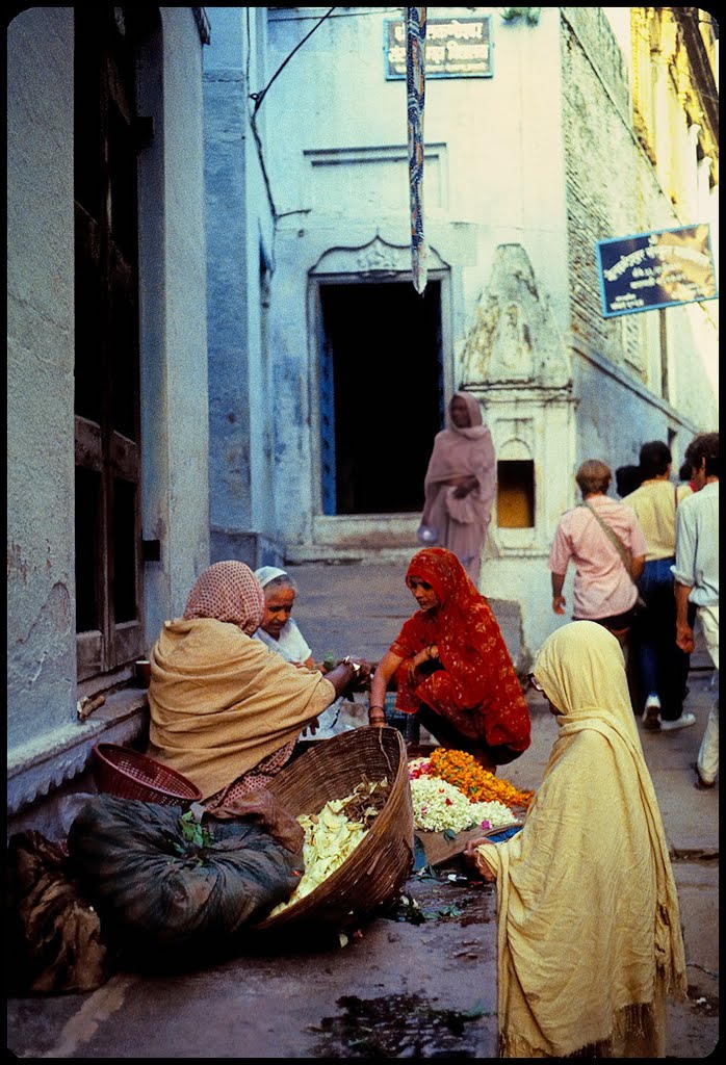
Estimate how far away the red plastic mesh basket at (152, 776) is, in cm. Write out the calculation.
Endpoints: (93, 764), (198, 791)
Physical span ≈ 39.0 cm
Span in pixels = √((198 − 93)² + (791 − 764)²) = 108 px
Focal length ≈ 1100 px
Distance = focal length × physical span ÷ span in pixels = 1100 × 39.0 ÷ 108 = 397.2 cm
